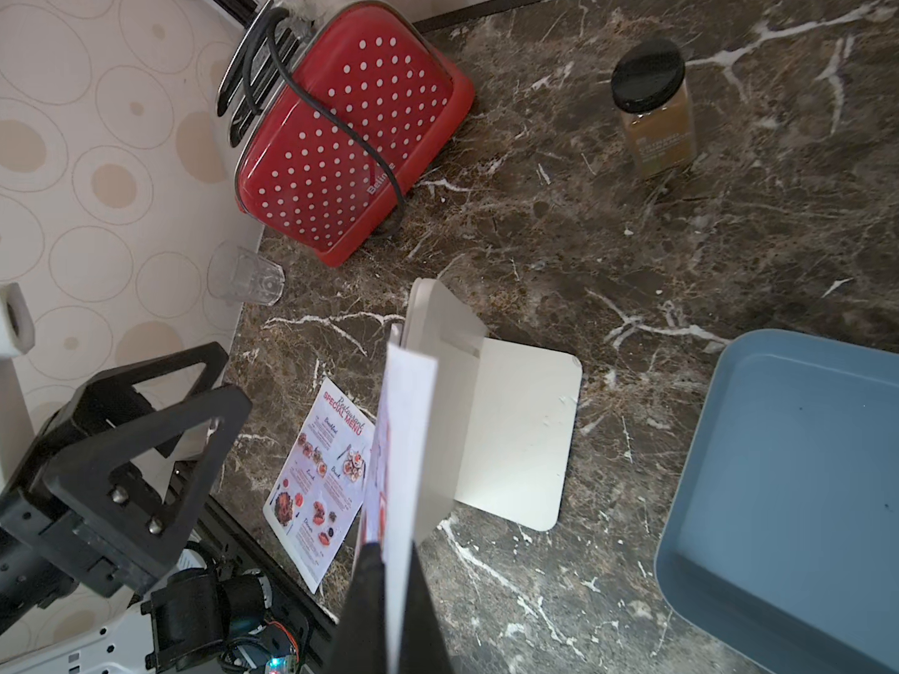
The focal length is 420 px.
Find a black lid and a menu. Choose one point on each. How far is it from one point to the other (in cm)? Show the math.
Black lid: at (649, 71), depth ≈ 28.3 cm
Menu: at (312, 504), depth ≈ 54.4 cm
Gap in the image plane ≈ 46.6 cm
Depth gap = 54.4 − 28.3 = 26.1 cm
Straight-line distance = √(gap in the image plane² + depth gap²) = √(46.6² + 26.1²) = 53.4 cm
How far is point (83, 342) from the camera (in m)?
0.627
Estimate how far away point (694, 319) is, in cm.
33.0
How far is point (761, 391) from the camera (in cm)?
29.6
